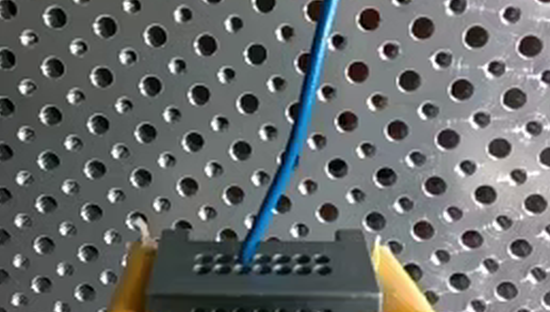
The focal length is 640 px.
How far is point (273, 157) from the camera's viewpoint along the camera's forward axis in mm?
264

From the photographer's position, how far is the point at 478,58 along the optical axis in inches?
9.73

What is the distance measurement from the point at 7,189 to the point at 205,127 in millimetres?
94

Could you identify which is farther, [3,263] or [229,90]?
[3,263]

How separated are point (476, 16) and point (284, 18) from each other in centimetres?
7.1

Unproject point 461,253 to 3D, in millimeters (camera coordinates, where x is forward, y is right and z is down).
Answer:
(271, 78, 41)

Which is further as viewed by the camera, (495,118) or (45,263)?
(45,263)

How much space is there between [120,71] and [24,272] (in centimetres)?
10.5

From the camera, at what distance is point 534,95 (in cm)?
25.0

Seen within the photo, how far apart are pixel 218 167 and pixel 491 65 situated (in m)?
0.116

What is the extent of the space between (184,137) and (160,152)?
12 millimetres

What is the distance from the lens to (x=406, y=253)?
273 millimetres

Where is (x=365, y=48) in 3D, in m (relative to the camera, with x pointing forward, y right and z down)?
(0.249, 0.035, -0.041)

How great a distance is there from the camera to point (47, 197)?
0.279 meters

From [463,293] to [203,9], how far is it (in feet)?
0.527

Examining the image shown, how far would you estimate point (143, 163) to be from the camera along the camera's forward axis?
0.268m

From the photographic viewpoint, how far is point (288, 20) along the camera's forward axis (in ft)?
0.810

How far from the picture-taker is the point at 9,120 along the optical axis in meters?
0.266

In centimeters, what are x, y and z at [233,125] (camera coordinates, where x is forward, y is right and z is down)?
(26.1, -1.7, -1.3)

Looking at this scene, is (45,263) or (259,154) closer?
(259,154)

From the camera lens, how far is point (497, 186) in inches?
10.31
